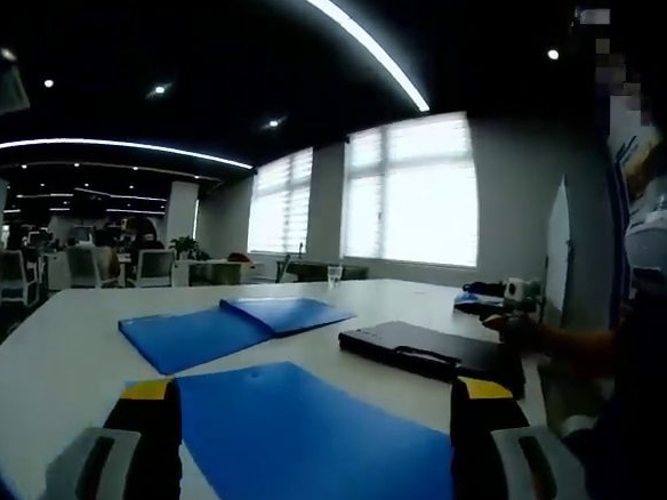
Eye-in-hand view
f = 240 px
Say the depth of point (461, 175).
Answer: Somewhere near 2.23 meters.
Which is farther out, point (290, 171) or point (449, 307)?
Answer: Looks like point (290, 171).
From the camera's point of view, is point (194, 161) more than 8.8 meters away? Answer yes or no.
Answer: No
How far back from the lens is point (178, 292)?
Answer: Around 0.78 meters.
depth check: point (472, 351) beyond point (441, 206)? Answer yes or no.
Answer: No
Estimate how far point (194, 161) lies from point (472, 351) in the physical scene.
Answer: approx 6.13 meters
